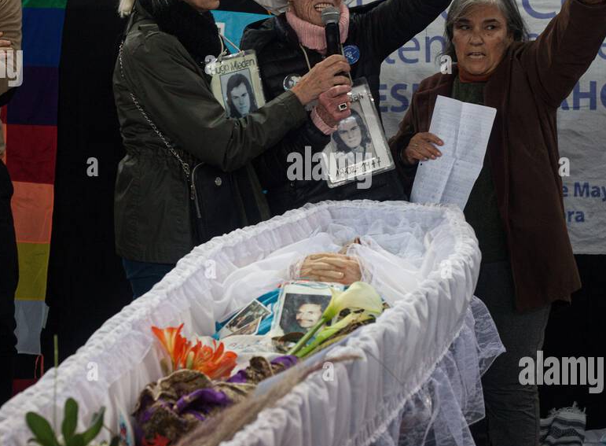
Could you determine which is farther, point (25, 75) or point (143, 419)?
point (25, 75)

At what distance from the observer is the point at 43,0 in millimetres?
4554

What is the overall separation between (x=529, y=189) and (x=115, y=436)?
1.71 metres

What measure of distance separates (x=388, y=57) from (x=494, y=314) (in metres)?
1.36

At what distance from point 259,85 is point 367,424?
1411 mm

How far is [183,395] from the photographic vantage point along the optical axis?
2.09 meters

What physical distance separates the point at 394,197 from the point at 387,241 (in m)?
0.33

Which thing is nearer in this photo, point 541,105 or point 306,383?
point 306,383

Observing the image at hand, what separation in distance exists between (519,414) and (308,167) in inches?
37.8

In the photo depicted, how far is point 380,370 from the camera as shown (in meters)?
2.19

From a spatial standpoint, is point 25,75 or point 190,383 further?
point 25,75

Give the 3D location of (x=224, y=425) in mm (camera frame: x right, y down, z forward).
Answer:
(-123, 319, 1796)

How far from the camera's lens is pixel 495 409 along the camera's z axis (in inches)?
131

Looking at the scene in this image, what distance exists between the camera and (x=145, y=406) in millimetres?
2079

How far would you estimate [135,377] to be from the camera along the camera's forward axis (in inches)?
85.1

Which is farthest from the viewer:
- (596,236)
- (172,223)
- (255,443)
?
(596,236)

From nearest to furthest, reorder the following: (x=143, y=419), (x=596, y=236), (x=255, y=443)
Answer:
(x=255, y=443) → (x=143, y=419) → (x=596, y=236)

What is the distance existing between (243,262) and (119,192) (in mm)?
554

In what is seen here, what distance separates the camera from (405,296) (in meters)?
2.51

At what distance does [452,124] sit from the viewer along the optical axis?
3.32m

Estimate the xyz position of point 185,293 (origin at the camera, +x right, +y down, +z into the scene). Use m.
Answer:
(-0.26, 0.16, 2.56)

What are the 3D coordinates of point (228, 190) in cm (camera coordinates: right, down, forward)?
(-21, -9, 324)

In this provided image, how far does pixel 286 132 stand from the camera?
3.13m
